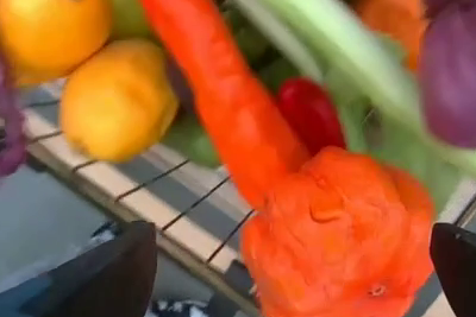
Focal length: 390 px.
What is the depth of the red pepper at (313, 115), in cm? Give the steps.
True span ≈ 2.0 cm
Edges: (294, 129), (331, 103)
Span in the image = √((331 − 294)² + (129 − 103)²) = 45 px
Depth = focal length × true span / span in the image = 390 × 2.0 / 45 = 17.3 cm
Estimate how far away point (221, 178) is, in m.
0.307
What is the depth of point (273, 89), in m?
0.190
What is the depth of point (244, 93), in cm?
16.2
